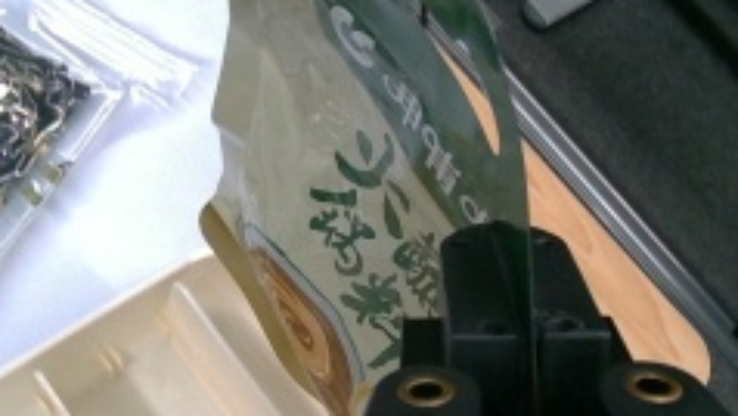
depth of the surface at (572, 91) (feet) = 4.5
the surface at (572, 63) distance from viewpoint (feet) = 4.6
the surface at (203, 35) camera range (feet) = 1.2
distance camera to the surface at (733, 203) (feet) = 4.6
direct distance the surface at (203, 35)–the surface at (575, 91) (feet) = 3.8
